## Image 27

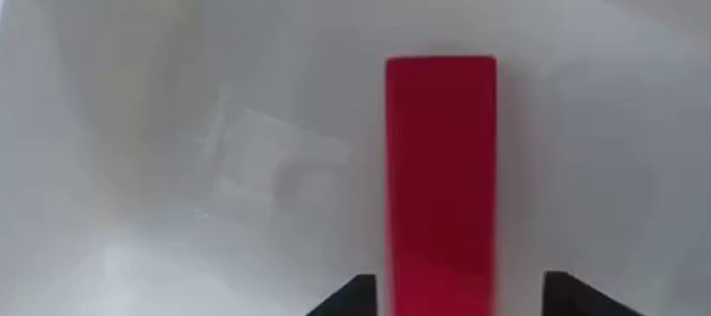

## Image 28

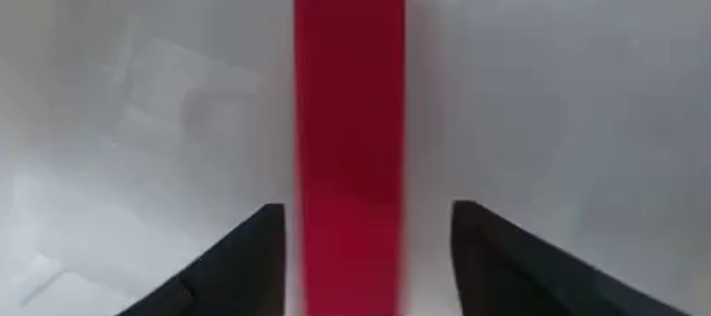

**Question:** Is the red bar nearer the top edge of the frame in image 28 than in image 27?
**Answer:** yes

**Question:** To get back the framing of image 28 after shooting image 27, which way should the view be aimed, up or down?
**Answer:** down

